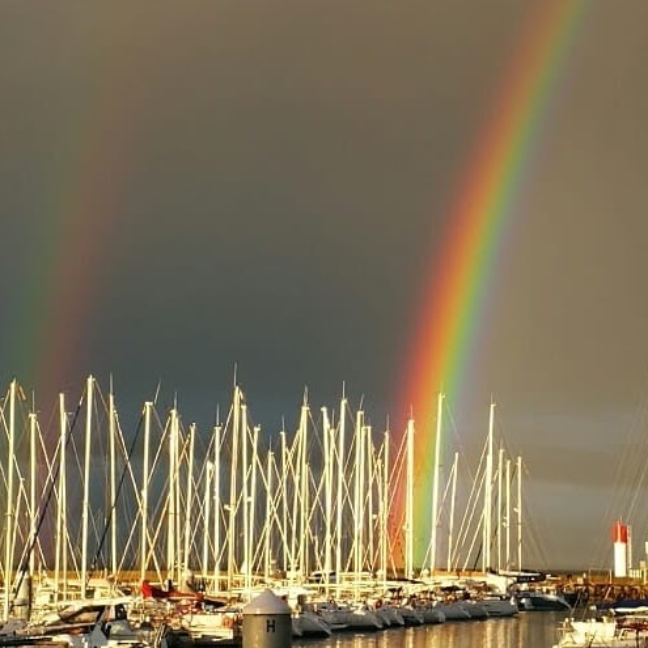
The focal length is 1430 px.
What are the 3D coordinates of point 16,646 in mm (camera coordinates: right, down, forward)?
(-9240, 9675, 42647)

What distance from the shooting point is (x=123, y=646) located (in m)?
55.1

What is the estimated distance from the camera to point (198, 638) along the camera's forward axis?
249 ft

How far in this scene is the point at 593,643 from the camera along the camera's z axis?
2464 inches

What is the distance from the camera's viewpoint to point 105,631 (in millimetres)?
55802

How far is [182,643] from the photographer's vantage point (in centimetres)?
6827

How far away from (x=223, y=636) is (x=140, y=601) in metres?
5.01

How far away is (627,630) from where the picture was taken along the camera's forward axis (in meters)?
61.7

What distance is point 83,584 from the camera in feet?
261

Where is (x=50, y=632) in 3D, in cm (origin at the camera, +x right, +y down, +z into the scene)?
(-1116, 1261, 5796)

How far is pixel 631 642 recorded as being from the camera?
60465mm

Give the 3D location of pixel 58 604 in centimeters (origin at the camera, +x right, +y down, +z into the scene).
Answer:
(-1451, 1530, 7757)

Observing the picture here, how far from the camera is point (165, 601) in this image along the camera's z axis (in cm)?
7829
